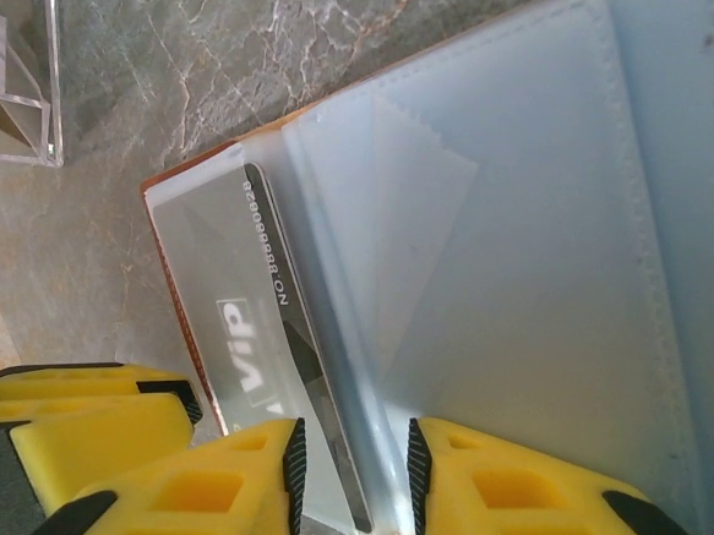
please estimate depth for the surface at [312, 443]
Use inches. Digits only.

4.3

What is the distance between the surface at [420, 493] and the surface at [605, 490], measured point to point? Use inches. Digits only.

1.2

Identify the one closer to the camera: the surface at [605, 490] or the surface at [429, 427].

surface at [605, 490]

How far does the camera sit from the surface at [685, 328]? Use inches. Digits only.

2.4

How far is the surface at [468, 316] from me, looking through this camera? Use inches. Digits only.

3.0

Compute the depth of the surface at [420, 493] in camera coordinates. Use inches. Digits only.

3.3

Under 2 inches from the camera, the surface at [282, 217]? Answer yes or no.

No

Estimate the real-world distance between the surface at [282, 217] and the surface at [312, 443]. Use inches. Digits only.

2.1

